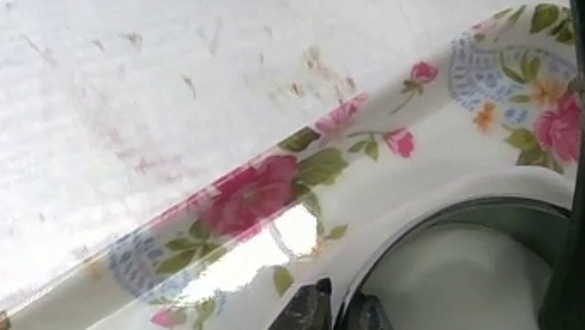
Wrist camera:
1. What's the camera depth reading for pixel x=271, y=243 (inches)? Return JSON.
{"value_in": 6.9}
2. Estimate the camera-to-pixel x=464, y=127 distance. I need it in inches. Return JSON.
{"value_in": 7.2}
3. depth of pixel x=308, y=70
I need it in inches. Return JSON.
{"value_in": 7.3}
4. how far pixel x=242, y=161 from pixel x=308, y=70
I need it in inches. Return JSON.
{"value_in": 1.1}
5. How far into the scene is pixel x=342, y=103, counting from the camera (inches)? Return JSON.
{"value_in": 7.2}
